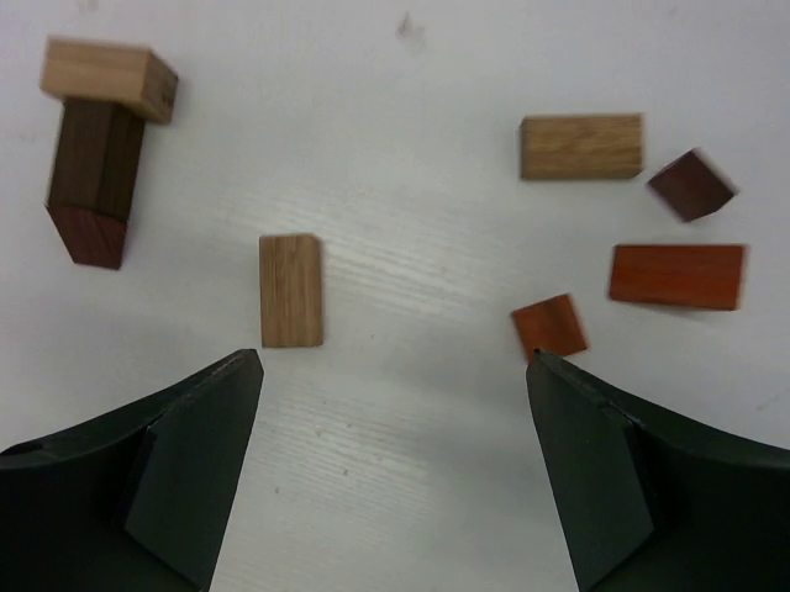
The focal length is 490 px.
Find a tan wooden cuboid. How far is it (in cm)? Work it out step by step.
Pixel: (293, 292)
Endpoints: (290, 235), (293, 347)
Size in the image = √((293 − 290)² + (347 − 235)²) = 112 px
Real size ≈ 5.9 cm
Distance = focal length × real size / size in the image = 490 × 5.9 / 112 = 25.8 cm
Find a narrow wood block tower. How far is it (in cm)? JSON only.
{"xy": [93, 162], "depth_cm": 25.3}
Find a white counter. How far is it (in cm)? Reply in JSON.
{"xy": [407, 111], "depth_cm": 26.8}
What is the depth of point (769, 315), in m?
0.24
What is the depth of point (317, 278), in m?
0.26
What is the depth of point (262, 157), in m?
0.28
